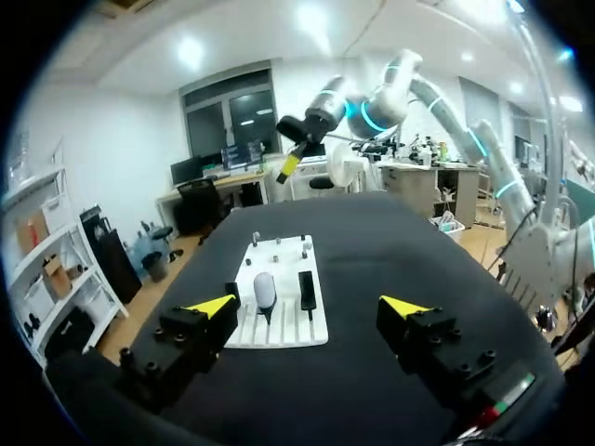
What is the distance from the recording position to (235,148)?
7.513 feet

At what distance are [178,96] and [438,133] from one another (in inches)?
175.17

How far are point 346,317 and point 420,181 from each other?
1.560 m

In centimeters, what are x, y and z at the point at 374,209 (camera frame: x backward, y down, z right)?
(-61.3, -5.8, 22.2)

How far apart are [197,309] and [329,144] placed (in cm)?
293.7

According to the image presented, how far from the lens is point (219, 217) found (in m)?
1.932

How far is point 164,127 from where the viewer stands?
2229mm

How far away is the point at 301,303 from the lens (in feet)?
0.810

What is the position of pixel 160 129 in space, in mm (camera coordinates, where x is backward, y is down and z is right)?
(-2155, -1543, -2302)

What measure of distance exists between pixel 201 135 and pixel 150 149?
0.980 metres

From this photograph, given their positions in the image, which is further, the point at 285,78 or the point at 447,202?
the point at 285,78

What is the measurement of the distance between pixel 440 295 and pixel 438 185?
1.858 meters

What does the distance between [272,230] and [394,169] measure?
1350mm

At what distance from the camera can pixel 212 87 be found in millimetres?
2386

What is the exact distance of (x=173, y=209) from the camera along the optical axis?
256.4 cm

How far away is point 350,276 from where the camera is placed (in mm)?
330

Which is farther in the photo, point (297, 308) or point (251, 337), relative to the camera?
point (297, 308)

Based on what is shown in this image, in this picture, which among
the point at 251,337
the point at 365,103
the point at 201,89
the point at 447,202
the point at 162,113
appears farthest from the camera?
the point at 201,89

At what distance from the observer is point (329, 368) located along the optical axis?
0.178 metres

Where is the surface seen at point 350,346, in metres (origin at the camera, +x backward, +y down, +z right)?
(-0.202, 0.145, 0.054)

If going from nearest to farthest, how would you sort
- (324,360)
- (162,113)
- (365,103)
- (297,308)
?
(324,360), (297,308), (365,103), (162,113)

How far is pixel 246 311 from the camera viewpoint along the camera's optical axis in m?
0.270

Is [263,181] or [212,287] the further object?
[263,181]
